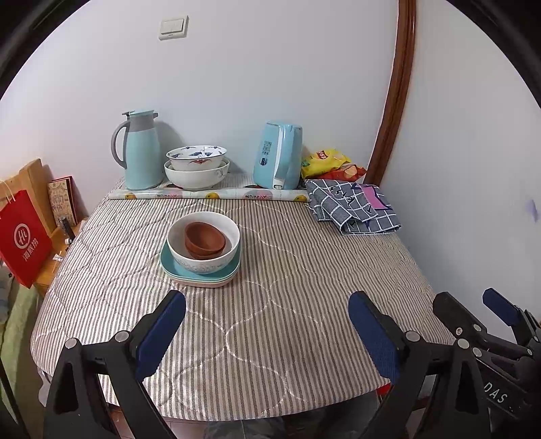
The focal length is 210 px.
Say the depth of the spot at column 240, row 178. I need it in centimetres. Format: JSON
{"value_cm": 67.1}

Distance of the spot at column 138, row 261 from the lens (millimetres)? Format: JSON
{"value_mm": 353}

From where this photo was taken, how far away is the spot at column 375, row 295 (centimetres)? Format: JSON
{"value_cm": 36.7}

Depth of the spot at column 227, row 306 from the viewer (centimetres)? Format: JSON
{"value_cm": 31.7}

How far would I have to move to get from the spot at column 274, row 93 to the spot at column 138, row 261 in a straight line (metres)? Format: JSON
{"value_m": 0.615}

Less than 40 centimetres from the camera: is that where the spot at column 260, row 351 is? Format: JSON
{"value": true}

